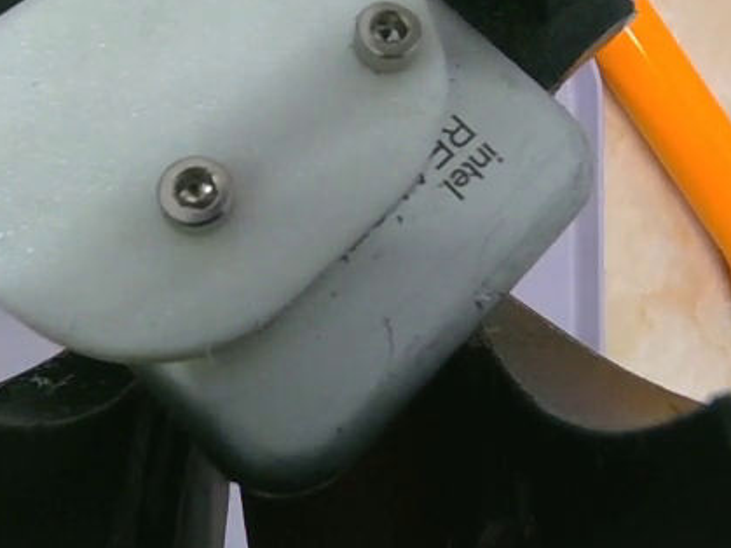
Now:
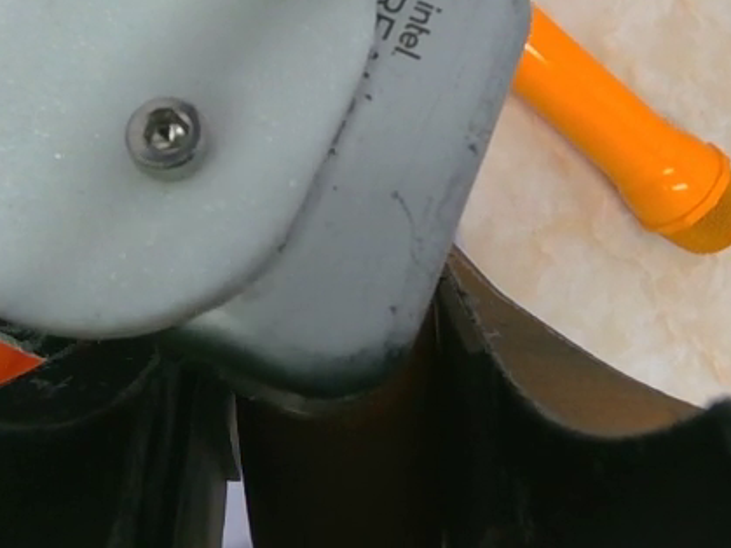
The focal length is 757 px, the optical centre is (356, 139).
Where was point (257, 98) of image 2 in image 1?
moved
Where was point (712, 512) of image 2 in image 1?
on the gripper
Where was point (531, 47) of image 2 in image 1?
[698, 112]
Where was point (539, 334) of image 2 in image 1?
on the gripper
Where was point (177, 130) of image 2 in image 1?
moved
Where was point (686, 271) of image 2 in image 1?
out of view
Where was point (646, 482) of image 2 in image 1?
on the gripper
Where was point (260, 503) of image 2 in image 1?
on the gripper
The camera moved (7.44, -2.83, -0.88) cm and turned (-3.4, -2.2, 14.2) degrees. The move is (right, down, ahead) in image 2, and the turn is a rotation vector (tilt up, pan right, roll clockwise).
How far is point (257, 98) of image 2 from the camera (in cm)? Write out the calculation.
In image 1: it moved, so can't triangulate
Depth by eye ≈ 5.4 cm
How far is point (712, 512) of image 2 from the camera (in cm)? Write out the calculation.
In image 1: it moves with the camera, so can't triangulate
Depth by eye ≈ 3.1 cm
